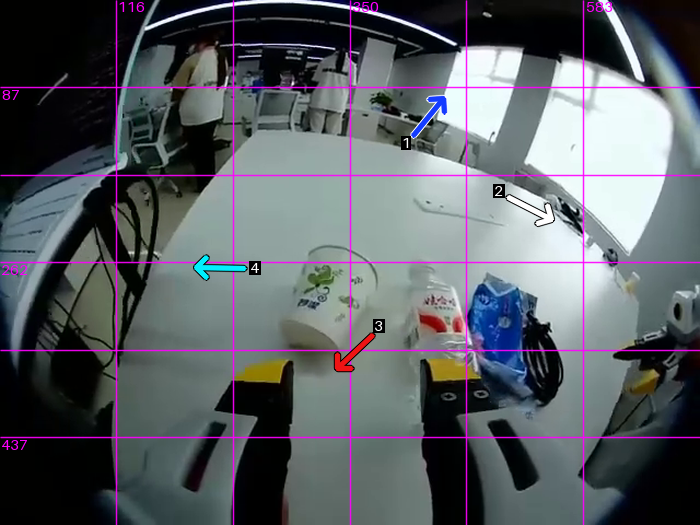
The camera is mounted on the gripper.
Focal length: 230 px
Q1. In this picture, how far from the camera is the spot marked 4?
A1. 22.8 centimeters

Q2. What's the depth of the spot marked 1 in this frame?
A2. 348.3 centimeters

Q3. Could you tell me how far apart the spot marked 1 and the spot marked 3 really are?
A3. 494.2 centimeters

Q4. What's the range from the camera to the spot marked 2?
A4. 86.9 centimeters

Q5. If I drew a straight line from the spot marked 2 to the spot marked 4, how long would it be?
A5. 138.1 centimeters

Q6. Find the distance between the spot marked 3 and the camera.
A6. 18.7 centimeters

